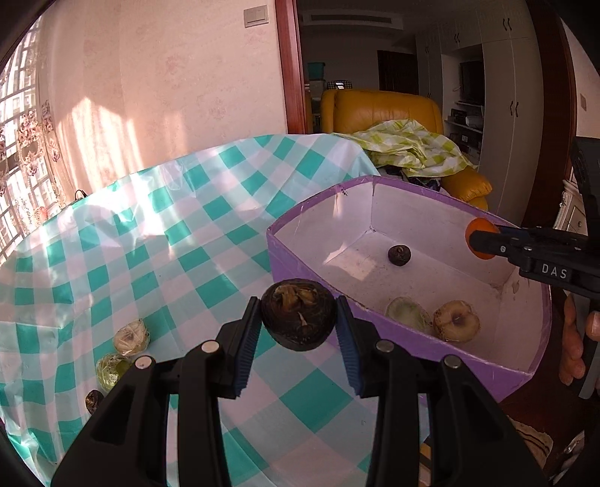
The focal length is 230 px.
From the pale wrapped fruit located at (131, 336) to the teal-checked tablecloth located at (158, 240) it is 11 inches.
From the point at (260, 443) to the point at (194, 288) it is 10 inches.
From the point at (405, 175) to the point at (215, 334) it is 41 inches.
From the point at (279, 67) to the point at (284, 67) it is 1 inch.
